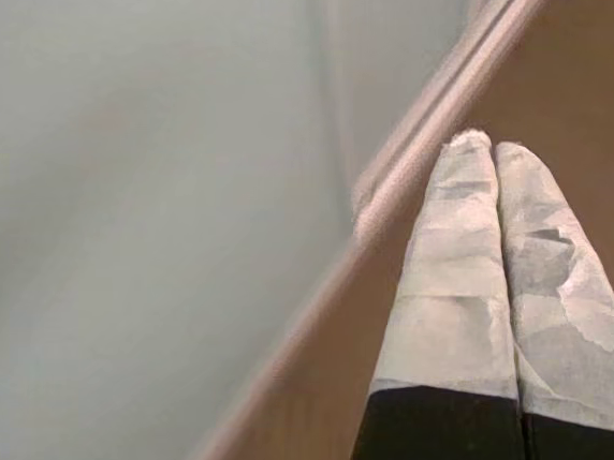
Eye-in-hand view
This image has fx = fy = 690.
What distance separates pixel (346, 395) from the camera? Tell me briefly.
Around 967mm.
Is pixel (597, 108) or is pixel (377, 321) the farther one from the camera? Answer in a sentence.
Pixel (597, 108) is more distant.
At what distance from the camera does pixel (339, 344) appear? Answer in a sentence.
It's roughly 991mm from the lens.
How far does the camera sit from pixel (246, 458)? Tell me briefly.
Around 932mm.
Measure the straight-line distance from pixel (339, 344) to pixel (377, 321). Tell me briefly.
About 63mm.
